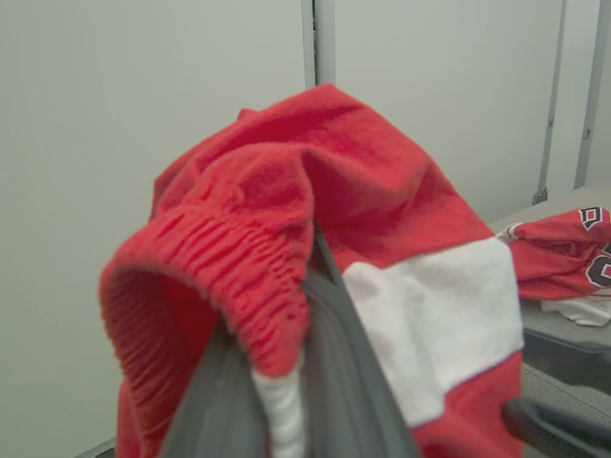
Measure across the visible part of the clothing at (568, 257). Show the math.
Physical size ≈ 14.3 cm
Edge pixels: (544, 310), (592, 207)
Size in pixels = √((592 − 544)² + (310 − 207)²) = 114 px
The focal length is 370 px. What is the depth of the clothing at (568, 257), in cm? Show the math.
Depth = focal length × physical size / size in pixels = 370 × 14.3 / 114 = 46.4 cm
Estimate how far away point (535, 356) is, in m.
0.122
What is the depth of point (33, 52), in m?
0.472
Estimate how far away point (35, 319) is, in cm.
53.9
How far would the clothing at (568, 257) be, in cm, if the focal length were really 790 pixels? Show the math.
Depth = focal length × physical size / size in pixels = 790 × 14.3 / 114 = 99.1 cm
